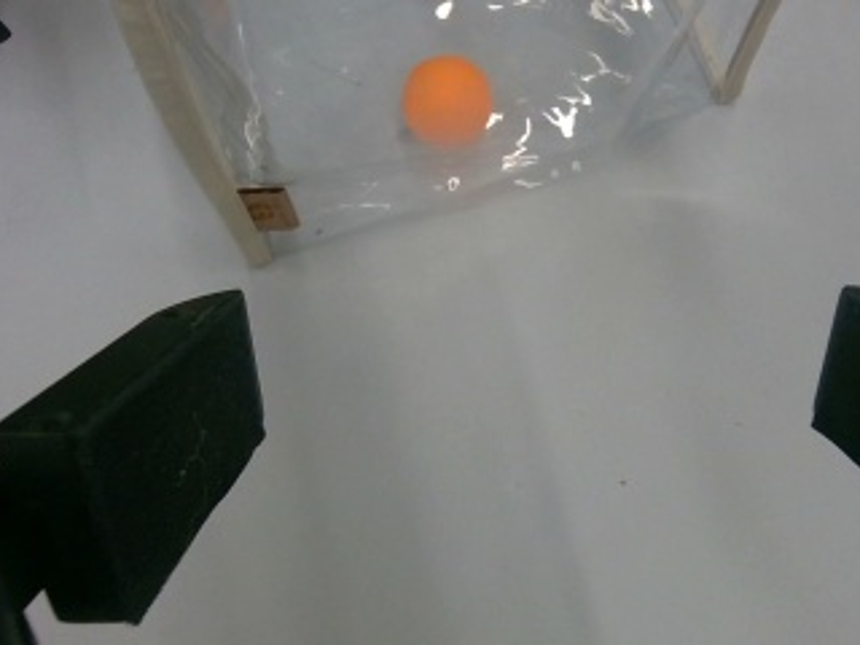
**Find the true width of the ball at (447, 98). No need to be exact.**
4 centimetres.

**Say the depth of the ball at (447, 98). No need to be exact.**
29 centimetres.

